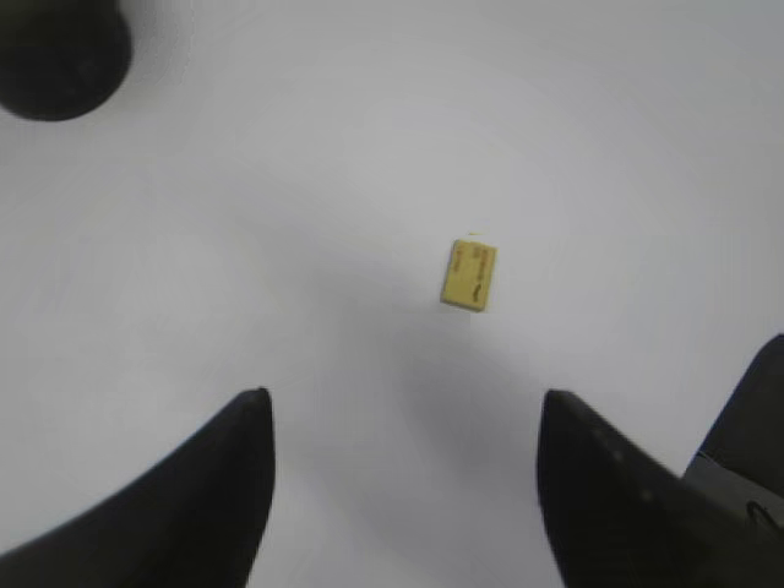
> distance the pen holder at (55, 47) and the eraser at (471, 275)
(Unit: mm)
214mm.
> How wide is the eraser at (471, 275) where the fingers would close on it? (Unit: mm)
22mm.
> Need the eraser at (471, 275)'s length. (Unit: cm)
3.4cm.
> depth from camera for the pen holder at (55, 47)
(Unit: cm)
27.0cm.
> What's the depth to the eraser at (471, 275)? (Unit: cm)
29.0cm.
